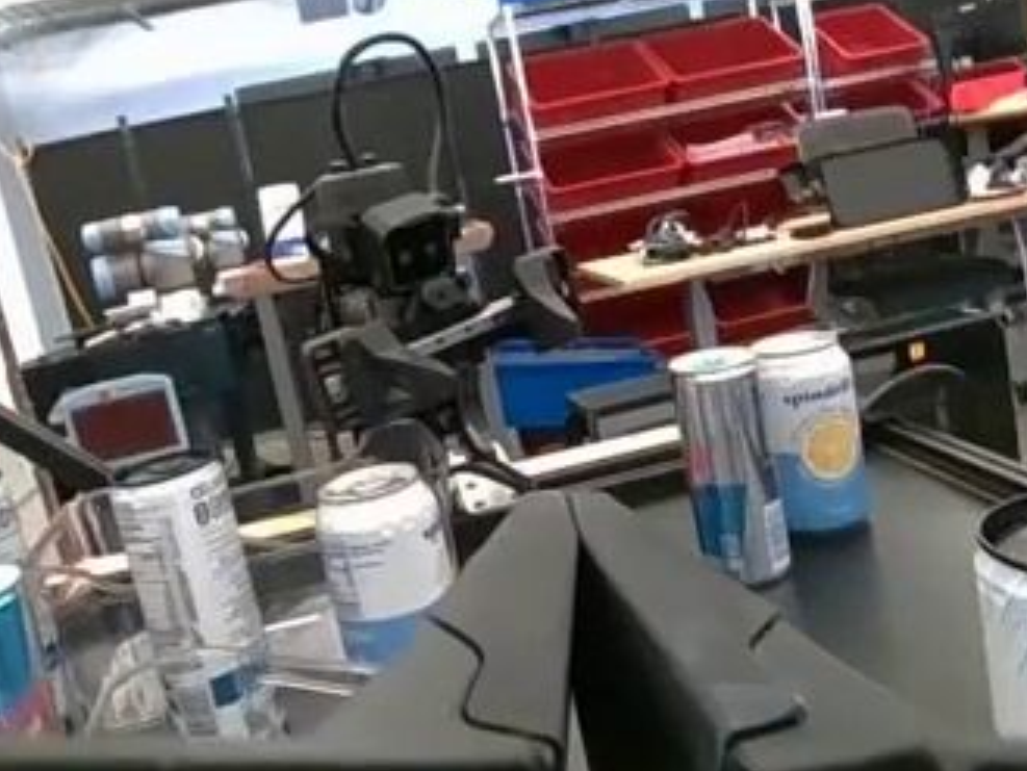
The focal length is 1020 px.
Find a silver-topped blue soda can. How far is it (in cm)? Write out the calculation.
Position in the image: (810, 401)
Endpoints: (795, 332), (832, 531)
Apparent size = √((832 − 795)² + (531 − 332)²) = 202 px
Real size ≈ 12.8 cm
Distance = focal length × real size ÷ apparent size = 1020 × 12.8 ÷ 202 = 64.6 cm
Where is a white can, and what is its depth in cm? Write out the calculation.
Position in the image: (385, 541)
Endpoints: (325, 575), (450, 550)
Apparent size = √((450 − 325)² + (575 − 550)²) = 127 px
Real size ≈ 6.6 cm
Distance = focal length × real size ÷ apparent size = 1020 × 6.6 ÷ 127 = 53.0 cm
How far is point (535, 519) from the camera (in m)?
0.10
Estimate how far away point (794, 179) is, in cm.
347.3
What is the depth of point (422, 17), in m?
4.82
